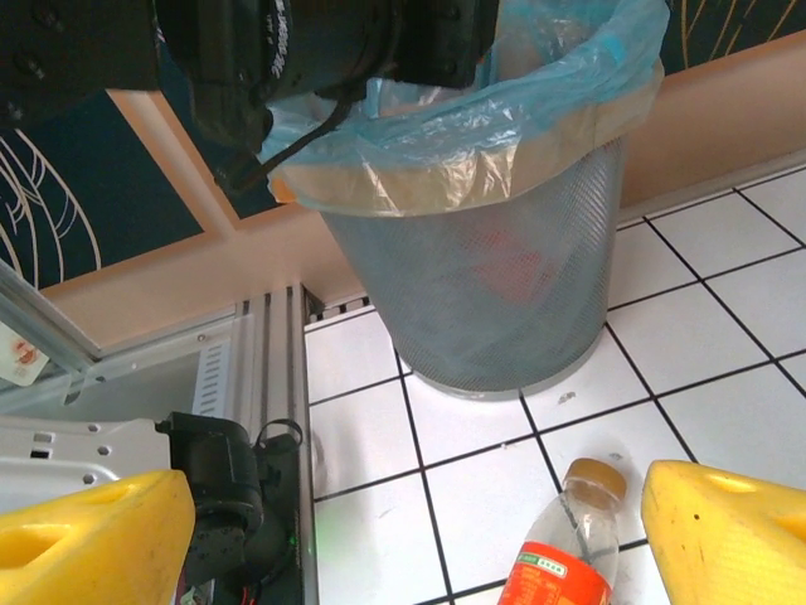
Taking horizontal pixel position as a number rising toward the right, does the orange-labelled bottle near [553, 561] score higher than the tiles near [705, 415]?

no

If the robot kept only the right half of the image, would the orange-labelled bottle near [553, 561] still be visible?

yes

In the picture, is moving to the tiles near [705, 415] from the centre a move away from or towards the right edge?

towards

